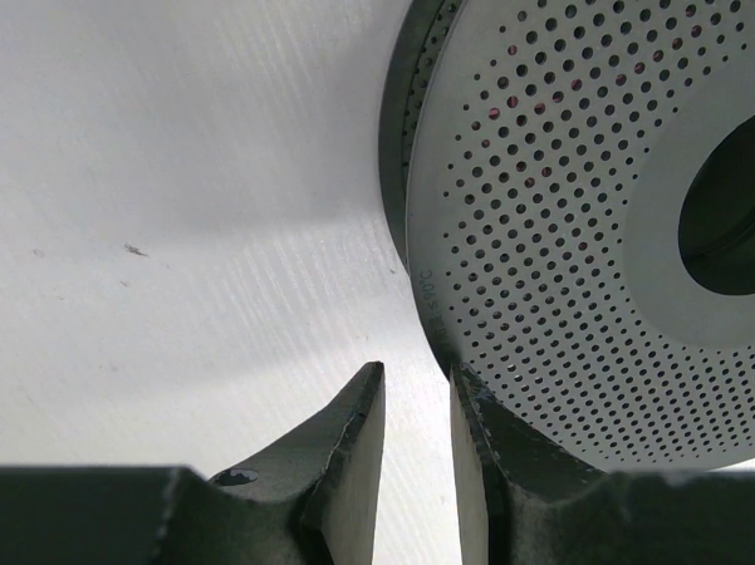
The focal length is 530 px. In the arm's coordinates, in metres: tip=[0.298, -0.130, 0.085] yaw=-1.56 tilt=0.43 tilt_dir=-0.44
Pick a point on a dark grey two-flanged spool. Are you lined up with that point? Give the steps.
Dark grey two-flanged spool: pixel (661, 373)
Spot straight below the gripper: (392, 282)
Gap right in the image ≈ 0.080 m
Gap up in the image ≈ -0.011 m
Image right, in the arm's axes = (cos(yaw), sin(yaw)) = (cos(-1.56), sin(-1.56)) = (0.011, -1.000)
Image up, in the arm's axes = (-sin(yaw), cos(yaw)) = (1.000, 0.011)
Move = gap right × image right + gap up × image up = 0.080 × (0.011, -1.000) + (-0.011) × (1.000, 0.011) = (-0.010, -0.080) m
New position = tip + move = (0.298, -0.130) + (-0.010, -0.080) = (0.288, -0.210) m
Distance to move = √((-0.010)² + (-0.080)²) = 0.081 m
Lined up (within 0.02 m)? 0.081 ≥ 0.02, so no
